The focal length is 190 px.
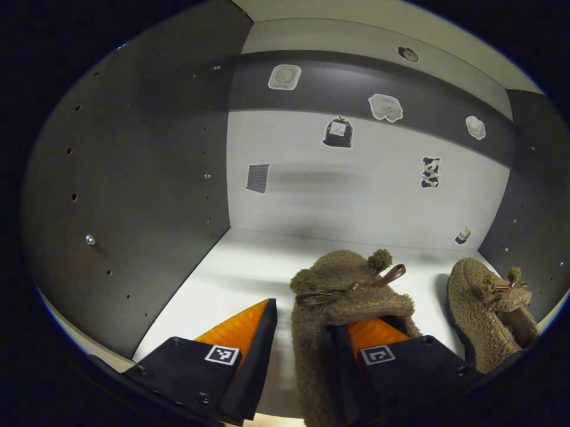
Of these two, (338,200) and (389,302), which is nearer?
(389,302)

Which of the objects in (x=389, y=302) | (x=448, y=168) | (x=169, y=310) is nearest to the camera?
(x=389, y=302)

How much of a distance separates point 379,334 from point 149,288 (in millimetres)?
184

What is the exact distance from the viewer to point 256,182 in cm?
27.4

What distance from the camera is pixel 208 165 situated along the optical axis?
0.697 feet

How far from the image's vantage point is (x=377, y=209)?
259 millimetres

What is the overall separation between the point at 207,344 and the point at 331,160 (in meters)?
0.25

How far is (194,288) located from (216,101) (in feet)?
0.82

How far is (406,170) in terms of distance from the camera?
0.22 m

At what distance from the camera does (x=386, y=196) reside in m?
0.25

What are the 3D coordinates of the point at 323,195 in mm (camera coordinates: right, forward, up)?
(54, 266, 30)

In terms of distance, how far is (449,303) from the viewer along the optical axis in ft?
0.45

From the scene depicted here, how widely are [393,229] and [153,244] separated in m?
0.32

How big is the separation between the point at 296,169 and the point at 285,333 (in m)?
0.22

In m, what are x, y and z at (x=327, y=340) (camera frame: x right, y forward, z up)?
(0.024, 0.089, -0.087)

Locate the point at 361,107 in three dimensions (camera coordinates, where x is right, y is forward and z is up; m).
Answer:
(0.094, 0.194, 0.155)

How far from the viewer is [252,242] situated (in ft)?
0.94

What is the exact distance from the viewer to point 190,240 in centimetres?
20.0

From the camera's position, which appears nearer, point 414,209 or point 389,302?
point 389,302

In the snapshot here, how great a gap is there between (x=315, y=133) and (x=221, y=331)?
25.2cm

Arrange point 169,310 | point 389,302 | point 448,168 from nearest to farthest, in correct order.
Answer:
1. point 389,302
2. point 169,310
3. point 448,168

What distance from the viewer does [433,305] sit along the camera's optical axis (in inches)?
6.18
